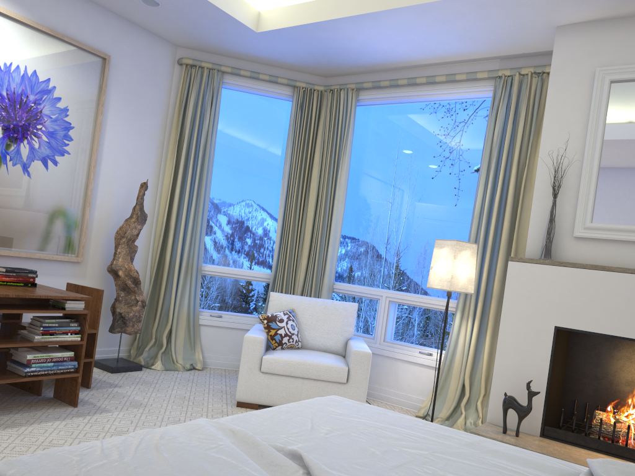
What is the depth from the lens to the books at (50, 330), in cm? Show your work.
Edges: (26, 328), (79, 332)
Actual size across the view ≈ 27.9 cm
Size in the image = sqrt((79 - 26)^2 + (332 - 328)^2) = 53 px
Focal length ≈ 550 px
Depth = focal length * actual size / size in the image = 550 * 27.9 / 53 = 289.5 cm
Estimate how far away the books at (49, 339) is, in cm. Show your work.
Edges: (20, 336), (80, 340)
Actual size across the view ≈ 31.6 cm
Size in the image = sqrt((80 - 20)^2 + (340 - 336)^2) = 60 px
Depth = focal length * actual size / size in the image = 550 * 31.6 / 60 = 289.7 cm
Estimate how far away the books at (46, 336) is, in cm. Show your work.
Edges: (19, 334), (80, 337)
Actual size across the view ≈ 32.1 cm
Size in the image = sqrt((80 - 19)^2 + (337 - 334)^2) = 61 px
Depth = focal length * actual size / size in the image = 550 * 32.1 / 61 = 289.4 cm
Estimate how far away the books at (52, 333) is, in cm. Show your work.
Edges: (29, 332), (79, 333)
Actual size across the view ≈ 26.3 cm
Size in the image = sqrt((79 - 29)^2 + (333 - 332)^2) = 50 px
Depth = focal length * actual size / size in the image = 550 * 26.3 / 50 = 289.3 cm
